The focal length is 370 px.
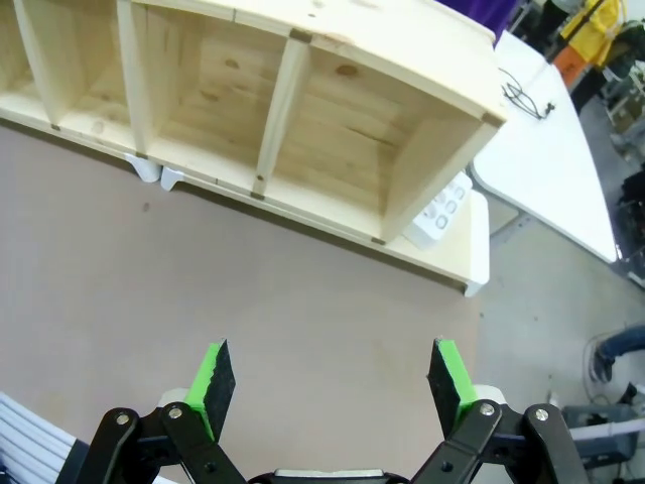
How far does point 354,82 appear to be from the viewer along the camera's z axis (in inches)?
20.05

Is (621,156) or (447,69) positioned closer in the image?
(447,69)

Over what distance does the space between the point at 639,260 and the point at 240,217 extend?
11.415 feet

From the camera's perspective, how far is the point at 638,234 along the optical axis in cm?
251.0

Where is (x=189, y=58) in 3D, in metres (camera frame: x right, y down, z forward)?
(-0.201, -0.290, 0.476)

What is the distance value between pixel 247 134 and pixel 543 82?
53.90 inches

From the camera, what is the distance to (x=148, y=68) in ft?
1.228

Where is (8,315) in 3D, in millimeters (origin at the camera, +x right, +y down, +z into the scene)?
(-459, 93, 386)

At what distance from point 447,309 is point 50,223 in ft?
2.199

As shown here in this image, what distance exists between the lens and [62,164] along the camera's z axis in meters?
0.503

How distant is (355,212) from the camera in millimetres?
540

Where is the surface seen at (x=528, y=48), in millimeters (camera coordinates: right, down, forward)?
(997, -978, 1383)

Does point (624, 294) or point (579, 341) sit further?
point (624, 294)

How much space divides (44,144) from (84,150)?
9.2cm

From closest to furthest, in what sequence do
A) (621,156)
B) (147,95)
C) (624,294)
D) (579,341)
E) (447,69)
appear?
(447,69)
(147,95)
(579,341)
(624,294)
(621,156)

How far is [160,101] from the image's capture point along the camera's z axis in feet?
1.495

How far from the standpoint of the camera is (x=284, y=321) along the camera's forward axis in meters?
0.512

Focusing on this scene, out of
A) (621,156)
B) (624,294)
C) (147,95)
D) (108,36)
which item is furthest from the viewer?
(621,156)

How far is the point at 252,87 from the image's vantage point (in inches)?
21.76

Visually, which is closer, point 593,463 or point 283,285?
point 283,285

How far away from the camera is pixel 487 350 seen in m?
1.646

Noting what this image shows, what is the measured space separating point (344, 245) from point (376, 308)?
0.113 metres

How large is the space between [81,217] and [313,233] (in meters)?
0.376
